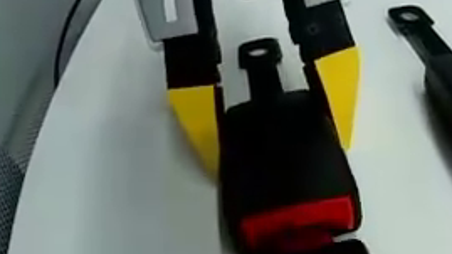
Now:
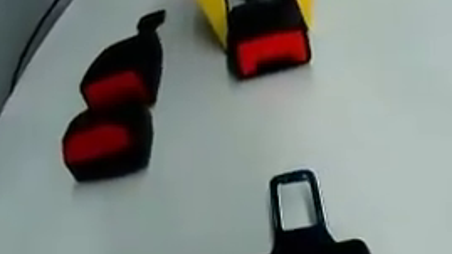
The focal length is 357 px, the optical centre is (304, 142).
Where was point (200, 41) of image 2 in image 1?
hidden
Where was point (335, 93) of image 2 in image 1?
out of view
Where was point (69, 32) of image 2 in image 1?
[107, 39]
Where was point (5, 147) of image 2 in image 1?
[41, 237]
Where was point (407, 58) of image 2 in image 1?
out of view
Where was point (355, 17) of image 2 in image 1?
out of view
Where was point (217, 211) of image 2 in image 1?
out of view
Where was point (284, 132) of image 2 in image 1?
out of view
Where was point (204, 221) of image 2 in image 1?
out of view
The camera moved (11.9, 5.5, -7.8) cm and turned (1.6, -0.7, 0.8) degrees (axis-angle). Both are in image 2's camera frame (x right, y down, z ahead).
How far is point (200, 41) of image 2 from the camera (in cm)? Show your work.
Match in image 1: hidden, so can't triangulate
Depth by eye: about 28.6 cm
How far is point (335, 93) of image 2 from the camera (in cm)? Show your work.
Match in image 1: out of view, so can't triangulate
Depth by eye: about 22.0 cm
